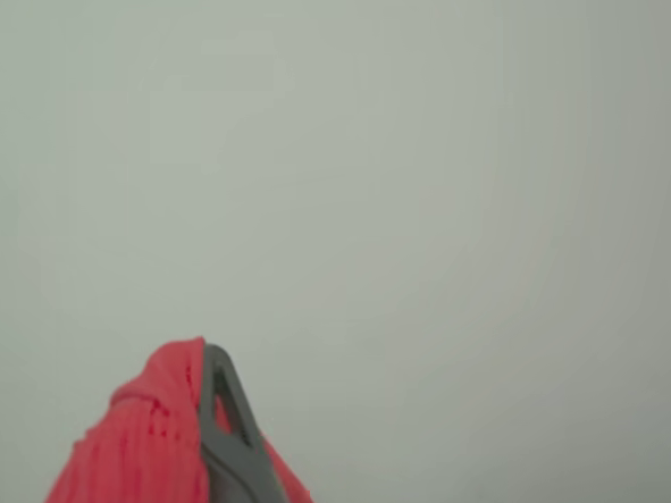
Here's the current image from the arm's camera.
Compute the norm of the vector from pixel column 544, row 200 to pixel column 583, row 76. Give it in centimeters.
10.8 cm
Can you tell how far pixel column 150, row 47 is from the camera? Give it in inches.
21.3 in
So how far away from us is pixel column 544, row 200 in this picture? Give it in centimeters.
57.9 cm
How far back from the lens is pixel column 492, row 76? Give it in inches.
21.9 in
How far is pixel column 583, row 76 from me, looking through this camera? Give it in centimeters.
55.7 cm
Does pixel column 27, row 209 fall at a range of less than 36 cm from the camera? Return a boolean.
false
